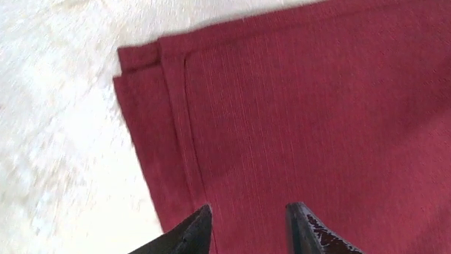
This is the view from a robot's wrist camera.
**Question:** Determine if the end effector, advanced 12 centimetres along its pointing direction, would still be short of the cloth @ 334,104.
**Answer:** No

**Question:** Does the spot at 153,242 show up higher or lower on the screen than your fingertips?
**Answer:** Lower

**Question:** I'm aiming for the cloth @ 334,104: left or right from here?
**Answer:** Right

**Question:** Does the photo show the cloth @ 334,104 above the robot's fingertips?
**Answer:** Yes

